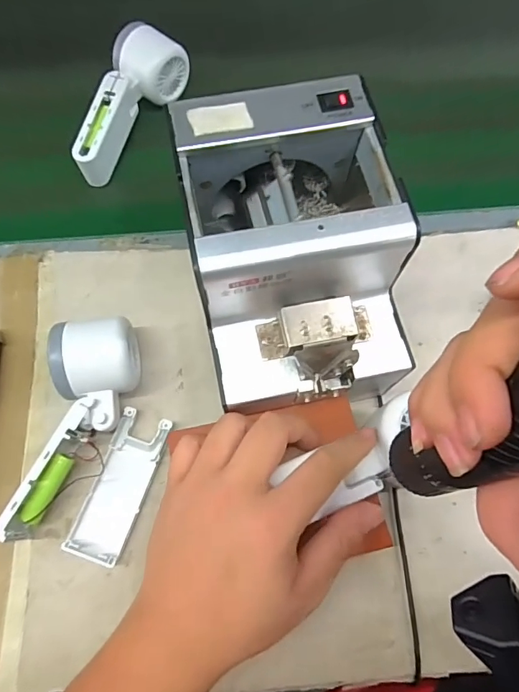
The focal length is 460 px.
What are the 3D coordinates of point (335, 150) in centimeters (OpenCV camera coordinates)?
(5.0, -12.7, 30.0)

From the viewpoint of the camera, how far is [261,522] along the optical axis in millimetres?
239

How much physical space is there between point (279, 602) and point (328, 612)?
87 millimetres

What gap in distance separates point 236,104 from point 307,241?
0.340ft

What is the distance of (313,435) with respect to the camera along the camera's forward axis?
298 mm

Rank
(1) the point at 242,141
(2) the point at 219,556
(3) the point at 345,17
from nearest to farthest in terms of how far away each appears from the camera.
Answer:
1. (2) the point at 219,556
2. (1) the point at 242,141
3. (3) the point at 345,17

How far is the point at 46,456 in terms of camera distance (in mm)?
309

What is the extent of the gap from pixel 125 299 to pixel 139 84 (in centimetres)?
23.2

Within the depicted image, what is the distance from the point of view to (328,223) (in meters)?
0.25

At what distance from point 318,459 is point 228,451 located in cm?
5.2

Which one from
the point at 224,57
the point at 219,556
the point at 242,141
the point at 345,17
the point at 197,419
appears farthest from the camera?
the point at 224,57

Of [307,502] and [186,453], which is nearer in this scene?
[307,502]

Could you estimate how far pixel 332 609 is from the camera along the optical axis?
307mm

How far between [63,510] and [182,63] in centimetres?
43.7

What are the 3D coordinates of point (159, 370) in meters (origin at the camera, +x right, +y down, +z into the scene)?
(-0.082, 0.020, 0.376)

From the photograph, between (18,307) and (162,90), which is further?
(162,90)

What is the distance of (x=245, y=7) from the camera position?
2.487 feet

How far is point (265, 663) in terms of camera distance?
29.6cm

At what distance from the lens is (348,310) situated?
27.9cm

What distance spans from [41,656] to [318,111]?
1.273 ft

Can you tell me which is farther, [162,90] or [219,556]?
[162,90]

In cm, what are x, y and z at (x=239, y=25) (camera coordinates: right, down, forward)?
(-3.3, -54.0, 77.5)

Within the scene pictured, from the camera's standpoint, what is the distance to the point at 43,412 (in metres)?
0.36
